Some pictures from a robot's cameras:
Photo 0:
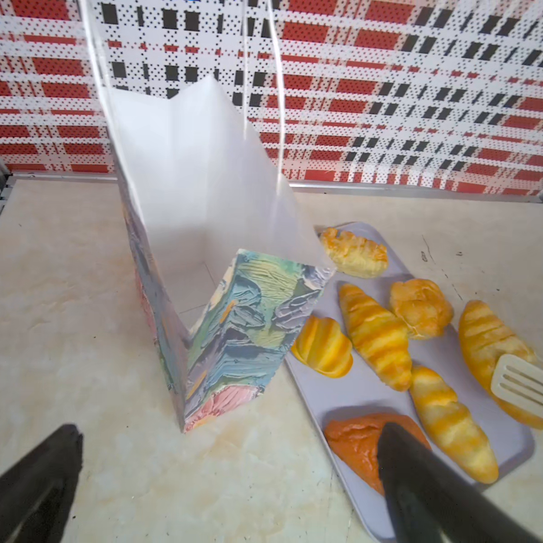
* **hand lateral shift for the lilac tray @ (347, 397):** right: 15.9 cm
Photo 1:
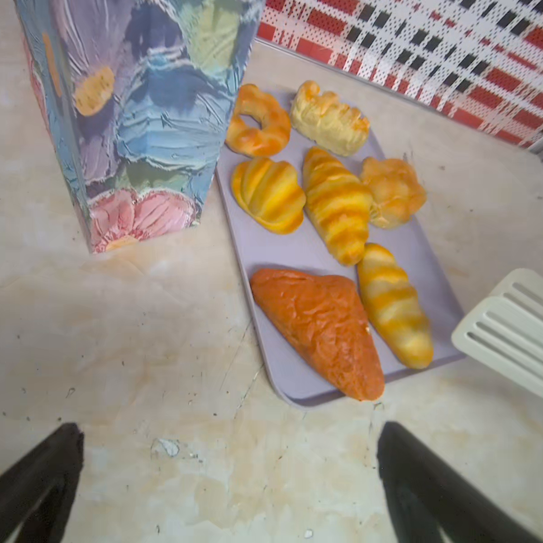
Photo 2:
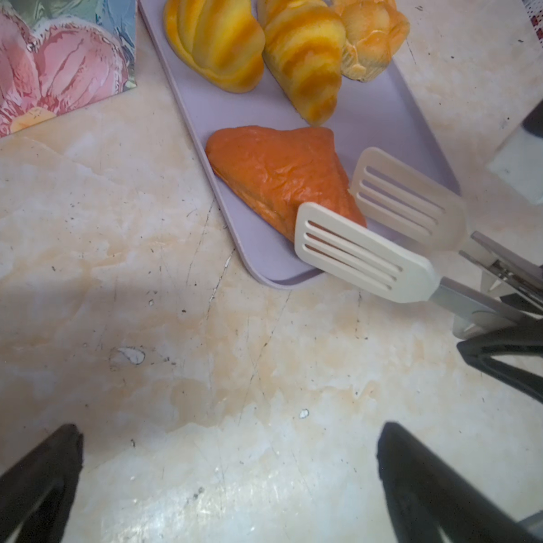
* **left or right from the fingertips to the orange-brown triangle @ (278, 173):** right
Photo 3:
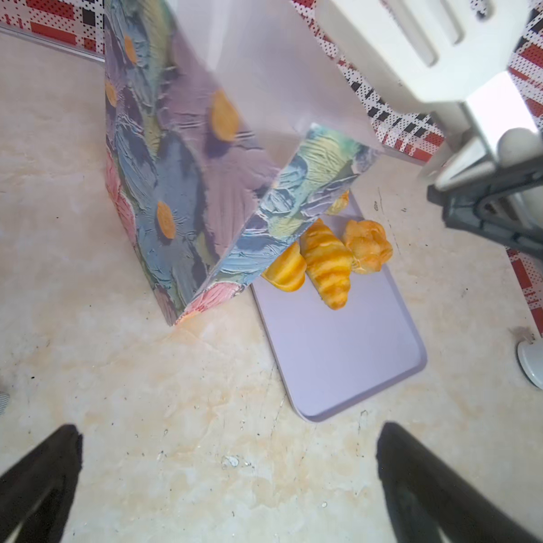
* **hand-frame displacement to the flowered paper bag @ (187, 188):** left: 2.8 cm, up: 3.5 cm, forward: 16.7 cm
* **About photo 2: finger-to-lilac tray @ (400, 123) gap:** 36.5 cm
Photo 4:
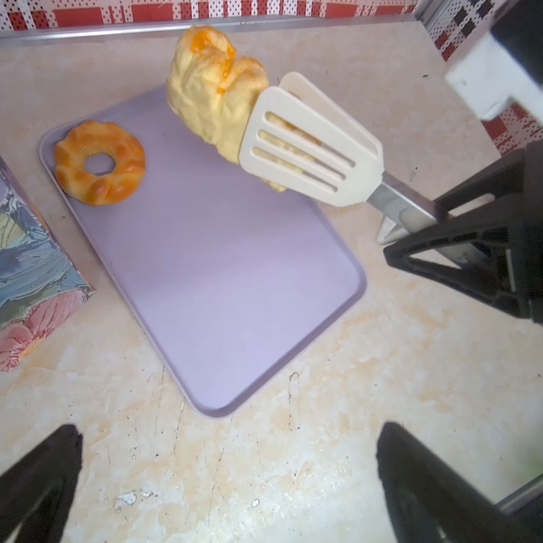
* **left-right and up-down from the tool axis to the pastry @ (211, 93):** left: 0.8 cm, up: 9.3 cm
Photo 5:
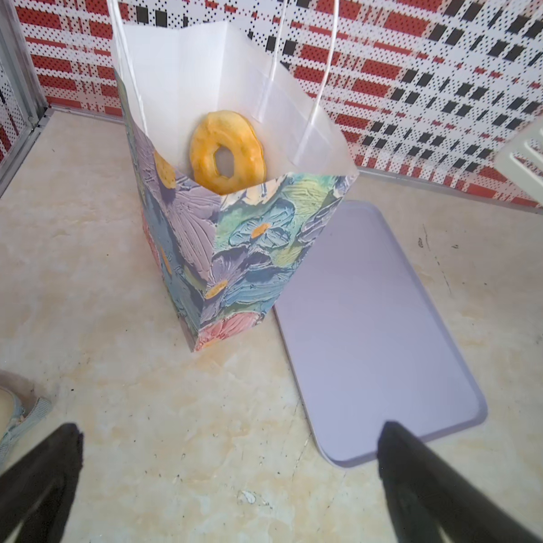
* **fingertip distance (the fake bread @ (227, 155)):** 29.3 cm
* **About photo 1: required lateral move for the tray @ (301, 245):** right
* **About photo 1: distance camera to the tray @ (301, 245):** 35.0 cm
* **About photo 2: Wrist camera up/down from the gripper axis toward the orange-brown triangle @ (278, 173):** up
